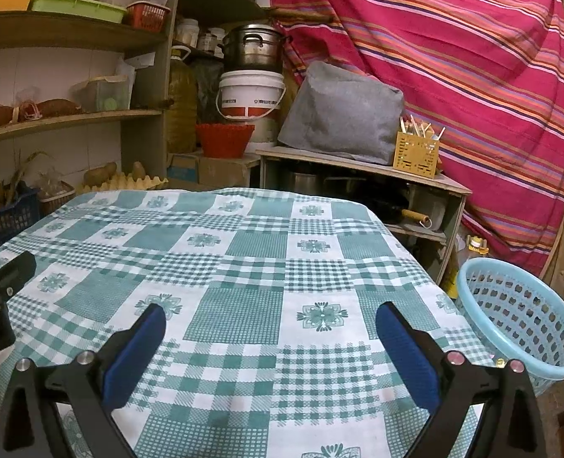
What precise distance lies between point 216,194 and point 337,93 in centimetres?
62.7

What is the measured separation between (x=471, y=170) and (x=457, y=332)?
1.099 meters

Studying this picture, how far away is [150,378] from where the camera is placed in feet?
0.491

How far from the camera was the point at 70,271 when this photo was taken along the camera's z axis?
245mm

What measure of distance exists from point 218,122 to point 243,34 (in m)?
0.429

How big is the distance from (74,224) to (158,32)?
743 millimetres

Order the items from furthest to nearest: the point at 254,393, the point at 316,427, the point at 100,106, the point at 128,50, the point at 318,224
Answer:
the point at 128,50, the point at 100,106, the point at 318,224, the point at 254,393, the point at 316,427

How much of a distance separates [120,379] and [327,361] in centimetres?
16.3

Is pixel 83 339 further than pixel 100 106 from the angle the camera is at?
No

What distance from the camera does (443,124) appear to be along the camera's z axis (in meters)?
0.923

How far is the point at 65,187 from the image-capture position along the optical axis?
1.841 ft

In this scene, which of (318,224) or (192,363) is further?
(318,224)

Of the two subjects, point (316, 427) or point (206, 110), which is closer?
point (316, 427)

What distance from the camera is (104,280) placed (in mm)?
245

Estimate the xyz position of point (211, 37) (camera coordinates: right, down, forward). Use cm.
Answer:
(-34.5, -97.8, 101.0)

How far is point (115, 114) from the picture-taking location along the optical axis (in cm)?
59.5

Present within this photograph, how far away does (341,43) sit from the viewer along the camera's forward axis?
959 millimetres

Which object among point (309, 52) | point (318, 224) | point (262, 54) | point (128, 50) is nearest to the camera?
point (318, 224)

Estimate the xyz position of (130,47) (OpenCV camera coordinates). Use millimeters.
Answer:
(-576, -705, 675)

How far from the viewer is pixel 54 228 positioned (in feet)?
1.128

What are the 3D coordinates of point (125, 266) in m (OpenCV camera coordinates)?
(-0.195, 0.048, 0.278)

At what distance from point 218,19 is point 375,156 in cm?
109.8

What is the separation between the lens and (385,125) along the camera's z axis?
798mm
